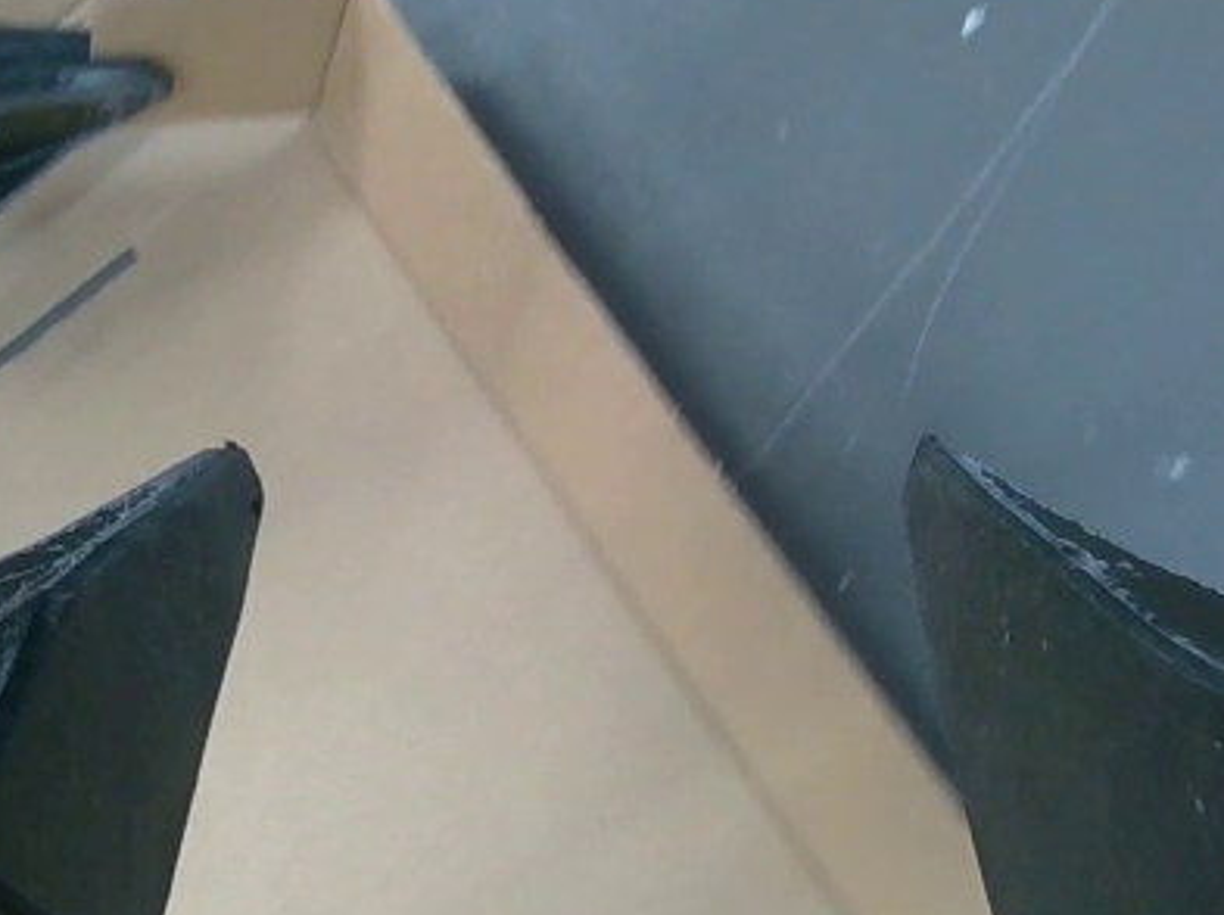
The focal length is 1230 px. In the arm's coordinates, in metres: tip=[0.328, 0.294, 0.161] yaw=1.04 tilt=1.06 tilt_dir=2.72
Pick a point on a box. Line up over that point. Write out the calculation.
Box: at (559, 782)
Going straight down, the gripper lands at: (701, 506)
Gap right in the picture: about -0.035 m
Gap up in the picture: about -0.065 m
Picture right, in the arm's axes = (cos(yaw), sin(yaw)) = (cos(1.04), sin(1.04)) = (0.506, 0.862)
Picture up, in the arm's axes = (-sin(yaw), cos(yaw)) = (-0.862, 0.506)
Move = gap right * picture right + gap up * picture up = -0.035 * (0.506, 0.862) + (-0.065) * (-0.862, 0.506) = (0.038, -0.063) m
New position = tip + move = (0.328, 0.294) + (0.038, -0.063) = (0.366, 0.231) m
Distance to move = sqrt(0.038^2 + (-0.063)^2) = 0.074 m
Already lined up (within 0.02 m)? 0.074 >= 0.02, so no
